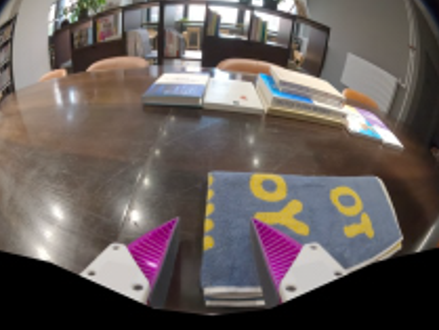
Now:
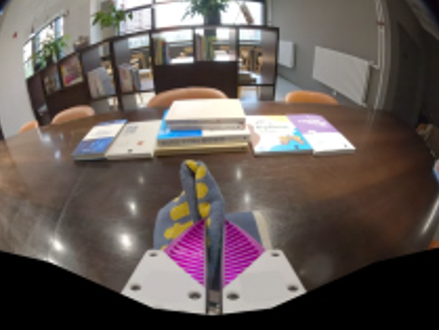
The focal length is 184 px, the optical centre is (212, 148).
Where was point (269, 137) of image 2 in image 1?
[354, 121]
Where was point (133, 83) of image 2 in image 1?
[178, 49]
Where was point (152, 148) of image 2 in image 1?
[262, 104]
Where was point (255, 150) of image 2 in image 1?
[349, 129]
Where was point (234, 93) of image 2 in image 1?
hidden
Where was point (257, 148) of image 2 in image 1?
[350, 127]
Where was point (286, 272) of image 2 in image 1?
on the gripper
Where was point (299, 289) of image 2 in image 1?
on the gripper
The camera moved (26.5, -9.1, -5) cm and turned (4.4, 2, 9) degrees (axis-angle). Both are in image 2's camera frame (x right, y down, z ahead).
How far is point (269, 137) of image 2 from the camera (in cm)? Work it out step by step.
Same point in image 1: (354, 121)
Lens distortion: too large to triangulate
Depth by eye: about 55.3 cm
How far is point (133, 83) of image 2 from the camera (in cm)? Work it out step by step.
Same point in image 1: (178, 49)
Lens distortion: too large to triangulate
Depth by eye: about 153.0 cm
